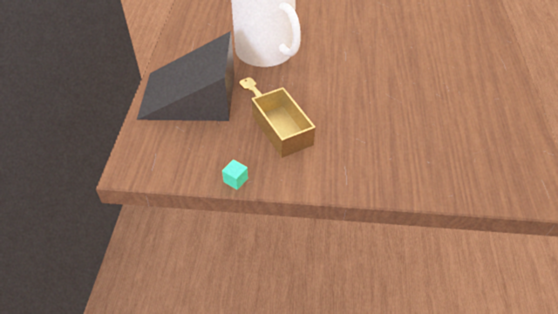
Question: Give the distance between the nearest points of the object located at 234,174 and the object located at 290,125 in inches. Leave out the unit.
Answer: 2.0

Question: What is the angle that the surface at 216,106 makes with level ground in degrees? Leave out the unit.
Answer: 90

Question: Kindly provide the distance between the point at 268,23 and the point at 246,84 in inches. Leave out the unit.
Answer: 3.3

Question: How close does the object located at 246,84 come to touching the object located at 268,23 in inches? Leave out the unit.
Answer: 1.2

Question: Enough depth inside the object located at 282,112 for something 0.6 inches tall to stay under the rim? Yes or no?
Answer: Yes.

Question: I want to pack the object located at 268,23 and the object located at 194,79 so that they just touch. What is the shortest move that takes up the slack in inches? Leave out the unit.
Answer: 1.2

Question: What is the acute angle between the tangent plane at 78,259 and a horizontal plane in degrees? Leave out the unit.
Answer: 90

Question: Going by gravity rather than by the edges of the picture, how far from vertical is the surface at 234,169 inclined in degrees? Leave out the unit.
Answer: 90

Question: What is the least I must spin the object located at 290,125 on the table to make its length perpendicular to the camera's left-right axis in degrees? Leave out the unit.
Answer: 28

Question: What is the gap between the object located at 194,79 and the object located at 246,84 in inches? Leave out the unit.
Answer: 0.4

